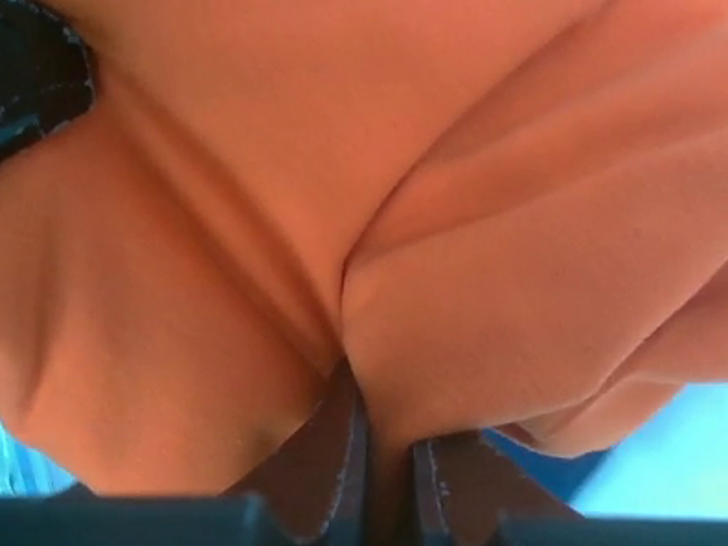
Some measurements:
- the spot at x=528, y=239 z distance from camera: 4 inches.
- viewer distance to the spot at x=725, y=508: 9 inches.
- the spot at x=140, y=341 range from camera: 5 inches.
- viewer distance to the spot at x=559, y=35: 5 inches.
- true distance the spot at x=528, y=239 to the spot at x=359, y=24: 2 inches.
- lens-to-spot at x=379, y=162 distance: 5 inches.
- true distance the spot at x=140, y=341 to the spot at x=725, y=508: 8 inches.
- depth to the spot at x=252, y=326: 5 inches.
